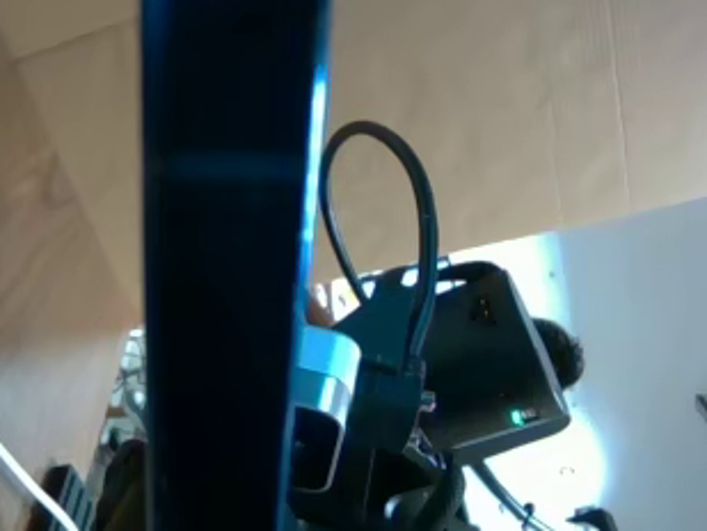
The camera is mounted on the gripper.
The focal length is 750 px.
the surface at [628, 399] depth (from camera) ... 4.581 m
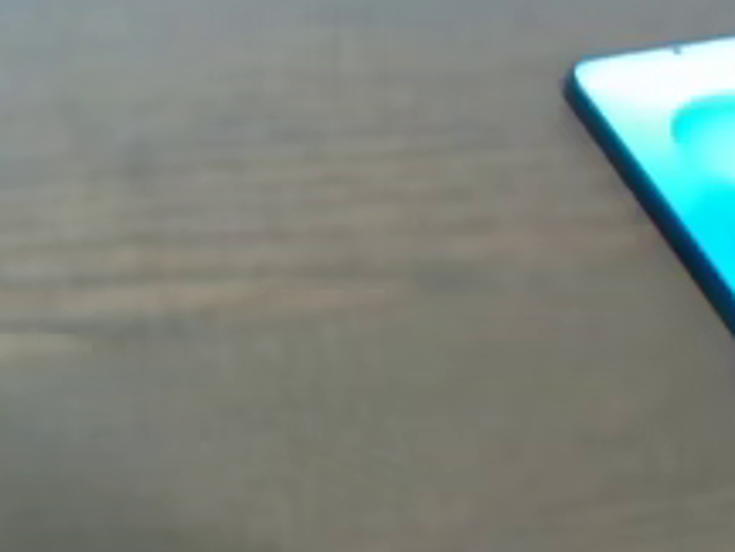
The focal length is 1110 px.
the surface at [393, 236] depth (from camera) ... 0.313 m
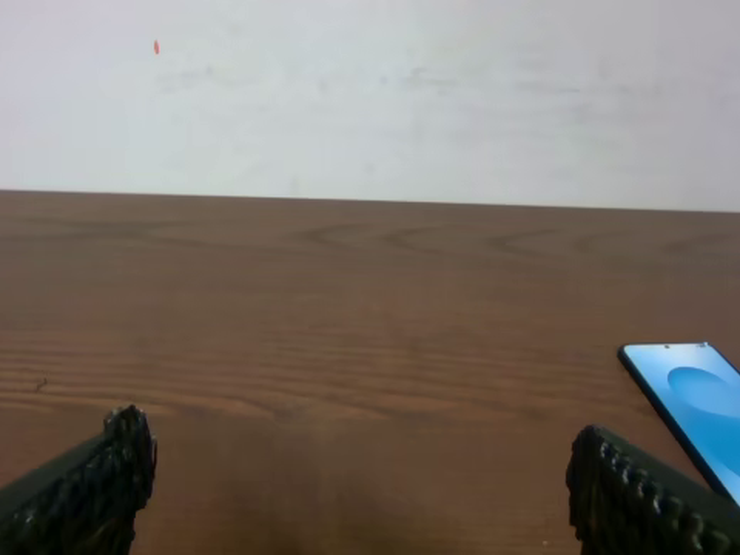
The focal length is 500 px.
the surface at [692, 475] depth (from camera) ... 0.294 m
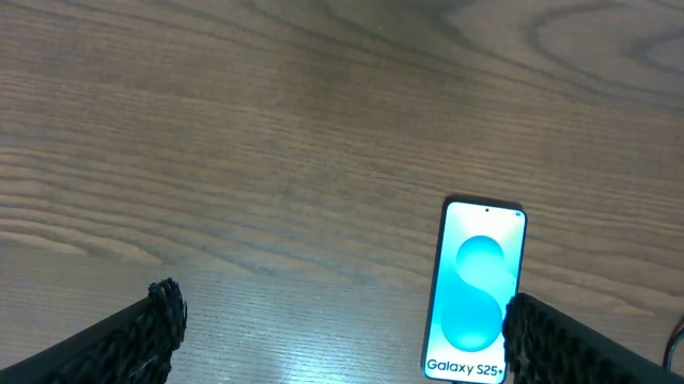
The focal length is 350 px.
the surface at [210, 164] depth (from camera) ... 0.293 m
